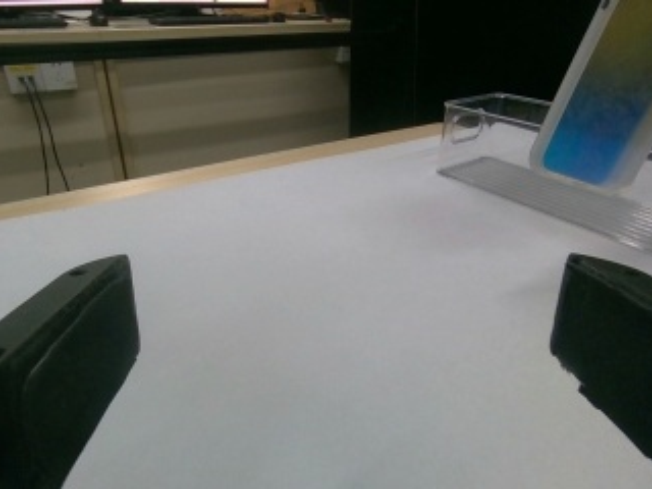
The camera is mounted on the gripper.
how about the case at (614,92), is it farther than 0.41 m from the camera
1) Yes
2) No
2
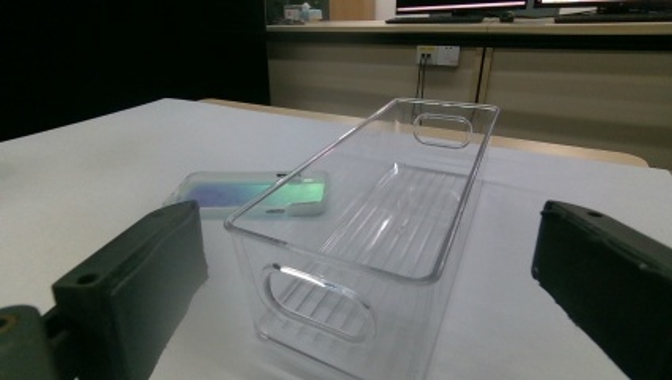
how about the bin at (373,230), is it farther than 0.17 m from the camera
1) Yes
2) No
1
